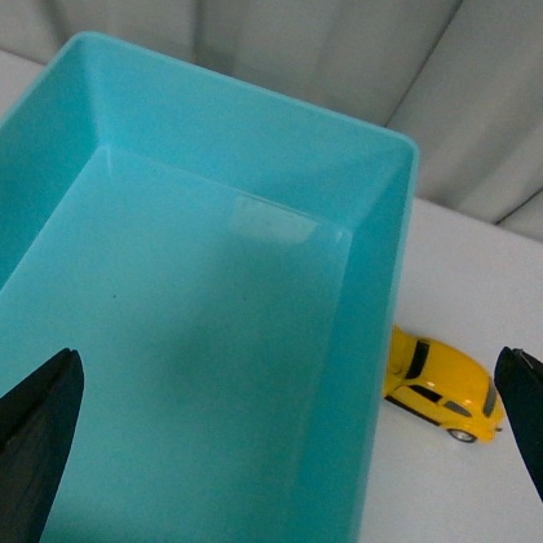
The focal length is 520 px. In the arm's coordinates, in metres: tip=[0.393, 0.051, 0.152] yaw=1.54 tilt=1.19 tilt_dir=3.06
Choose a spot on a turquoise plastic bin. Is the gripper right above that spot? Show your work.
Turquoise plastic bin: pixel (172, 220)
Going straight down, the gripper lands at: (184, 537)
Error right in the picture ≈ -0.026 m
Error up in the picture ≈ 0.215 m
Picture right, in the arm's axes = (cos(yaw), sin(yaw)) = (cos(1.54), sin(1.54)) = (0.031, 1.000)
Picture up, in the arm's axes = (-sin(yaw), cos(yaw)) = (-1.000, 0.031)
Move = error right × picture right + error up × picture up = -0.026 × (0.031, 1.000) + 0.215 × (-1.000, 0.031) = (-0.216, -0.019) m
Target = tip + move = (0.393, 0.051) + (-0.216, -0.019) = (0.177, 0.032) m
Distance to move = √((-0.216)² + (-0.019)²) = 0.217 m
Lined up (within 0.02 m)? 0.217 ≥ 0.02, so no
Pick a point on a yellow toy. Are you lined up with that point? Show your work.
Yellow toy: pixel (436, 382)
Going straight down, the gripper lands at: (184, 537)
Error right in the picture ≈ 0.146 m
Error up in the picture ≈ 0.083 m
Picture right, in the arm's axes = (cos(yaw), sin(yaw)) = (cos(1.54), sin(1.54)) = (0.031, 1.000)
Picture up, in the arm's axes = (-sin(yaw), cos(yaw)) = (-1.000, 0.031)
Move = error right × picture right + error up × picture up = 0.146 × (0.031, 1.000) + 0.083 × (-1.000, 0.031) = (-0.078, 0.149) m
Target = tip + move = (0.393, 0.051) + (-0.078, 0.149) = (0.315, 0.200) m
Distance to move = √((-0.078)² + 0.149²) = 0.168 m
Lined up (within 0.02 m)? 0.168 ≥ 0.02, so no
